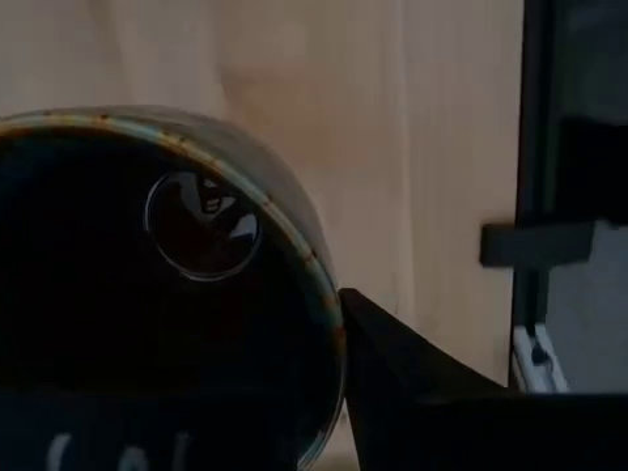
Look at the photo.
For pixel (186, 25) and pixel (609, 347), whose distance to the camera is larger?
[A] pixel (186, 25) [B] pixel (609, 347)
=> B
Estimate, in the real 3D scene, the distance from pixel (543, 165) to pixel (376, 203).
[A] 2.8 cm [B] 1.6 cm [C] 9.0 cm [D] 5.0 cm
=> C
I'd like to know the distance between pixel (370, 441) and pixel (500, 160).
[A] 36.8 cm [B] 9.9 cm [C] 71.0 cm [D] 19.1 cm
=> D
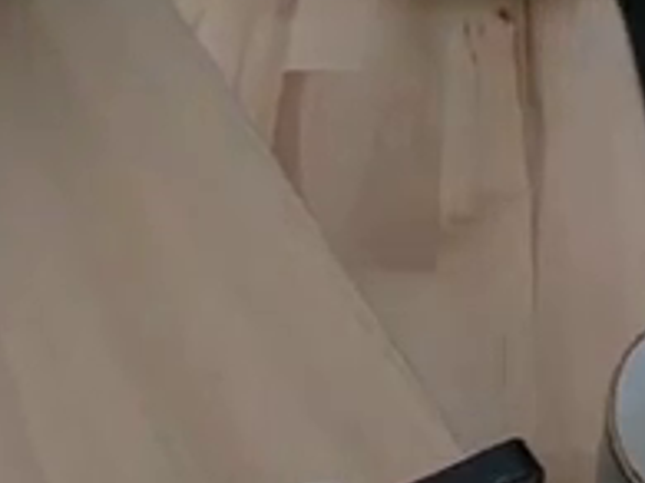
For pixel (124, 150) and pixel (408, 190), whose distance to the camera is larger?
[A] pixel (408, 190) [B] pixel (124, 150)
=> A
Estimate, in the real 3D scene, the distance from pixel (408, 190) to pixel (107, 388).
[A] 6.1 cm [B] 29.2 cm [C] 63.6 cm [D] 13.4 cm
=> B
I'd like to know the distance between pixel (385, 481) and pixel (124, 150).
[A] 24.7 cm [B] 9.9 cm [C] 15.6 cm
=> C
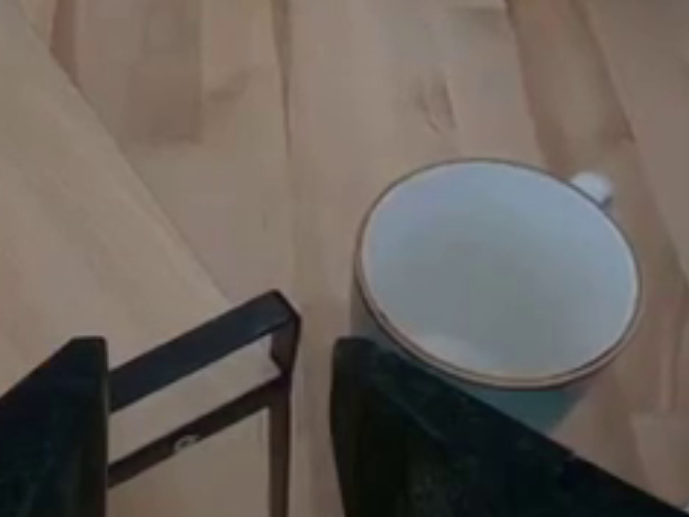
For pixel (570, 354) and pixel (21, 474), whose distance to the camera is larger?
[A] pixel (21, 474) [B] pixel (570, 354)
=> B
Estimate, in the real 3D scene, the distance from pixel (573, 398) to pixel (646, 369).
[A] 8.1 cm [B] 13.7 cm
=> B
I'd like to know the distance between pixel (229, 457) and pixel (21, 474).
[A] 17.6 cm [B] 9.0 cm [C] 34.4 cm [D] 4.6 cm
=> C
